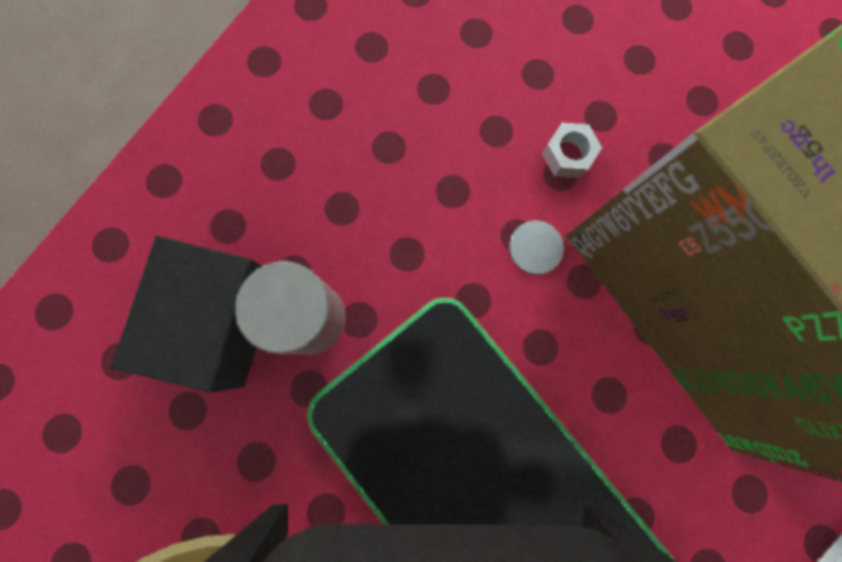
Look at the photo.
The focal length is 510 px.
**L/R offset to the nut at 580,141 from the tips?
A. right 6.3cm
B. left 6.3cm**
A

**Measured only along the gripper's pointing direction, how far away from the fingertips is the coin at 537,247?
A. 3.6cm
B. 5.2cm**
B

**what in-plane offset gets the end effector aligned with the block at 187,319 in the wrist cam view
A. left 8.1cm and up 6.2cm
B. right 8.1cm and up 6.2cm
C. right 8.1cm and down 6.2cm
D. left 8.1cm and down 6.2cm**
A

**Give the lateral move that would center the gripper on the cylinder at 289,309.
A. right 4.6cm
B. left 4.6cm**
B

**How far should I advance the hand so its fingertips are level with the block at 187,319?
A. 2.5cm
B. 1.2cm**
B

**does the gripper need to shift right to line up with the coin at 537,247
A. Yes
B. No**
A

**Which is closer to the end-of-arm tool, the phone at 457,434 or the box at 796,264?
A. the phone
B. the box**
A

